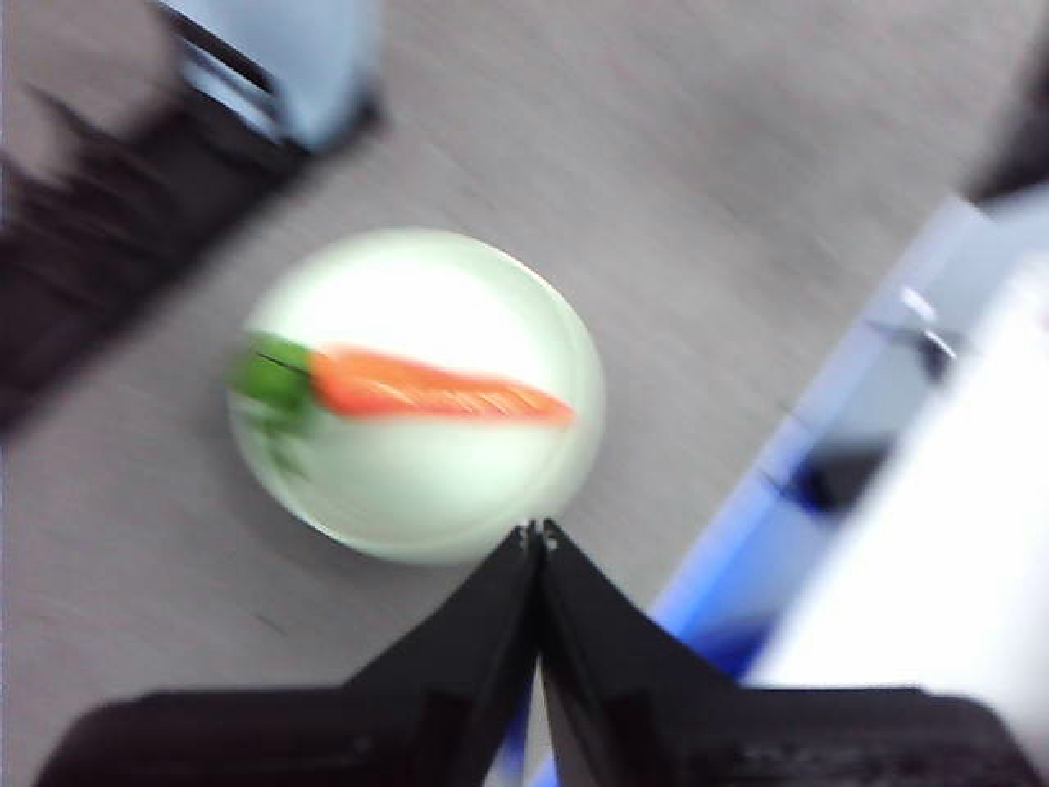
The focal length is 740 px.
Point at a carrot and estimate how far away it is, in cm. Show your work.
Position in the image: (363, 384)
Edges: (313, 381), (532, 387)
Size in pixels = sqrt((532 - 313)^2 + (387 - 381)^2) = 219 px
Physical size: about 12.5 cm
Depth = focal length * physical size / size in pixels = 740 * 12.5 / 219 = 42.2 cm
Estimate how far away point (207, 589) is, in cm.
39.9
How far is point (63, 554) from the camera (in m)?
0.41
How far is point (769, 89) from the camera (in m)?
0.56
